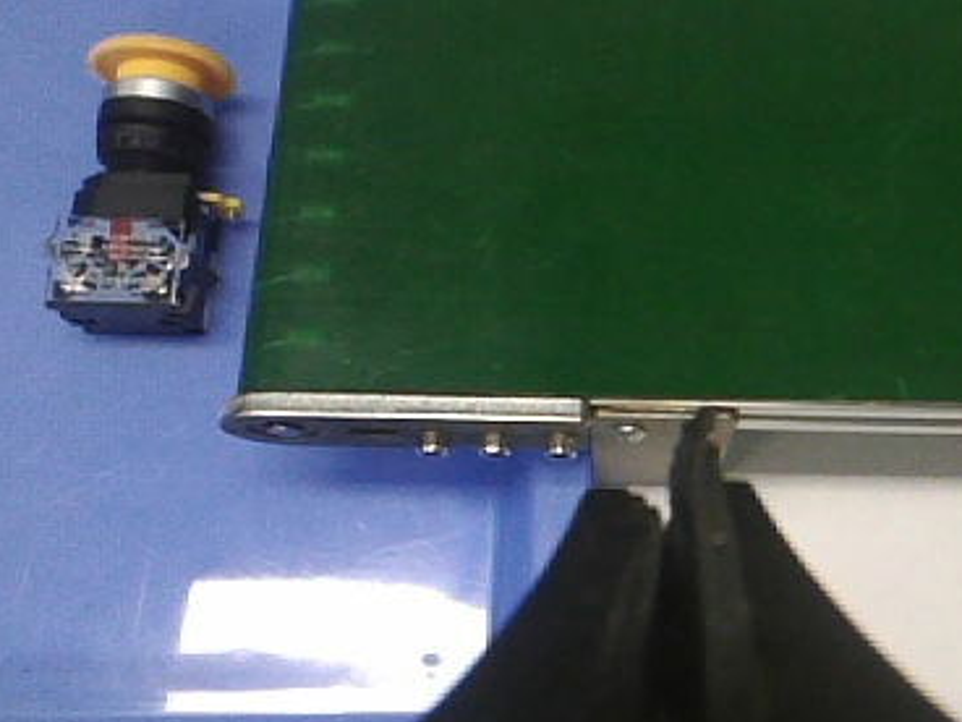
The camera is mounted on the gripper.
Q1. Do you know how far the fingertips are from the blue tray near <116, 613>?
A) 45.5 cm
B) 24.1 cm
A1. B

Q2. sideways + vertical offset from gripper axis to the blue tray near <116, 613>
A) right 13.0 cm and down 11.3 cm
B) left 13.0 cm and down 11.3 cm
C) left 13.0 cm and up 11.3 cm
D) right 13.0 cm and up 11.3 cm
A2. B

